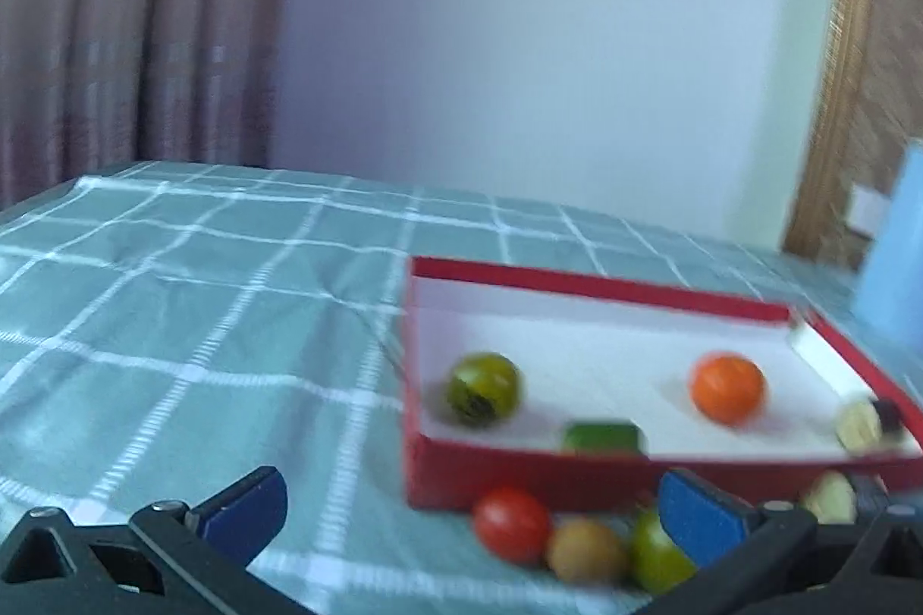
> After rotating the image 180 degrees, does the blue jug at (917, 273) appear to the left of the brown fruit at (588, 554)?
Yes
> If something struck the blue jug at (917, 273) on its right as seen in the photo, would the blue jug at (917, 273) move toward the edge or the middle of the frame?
The middle
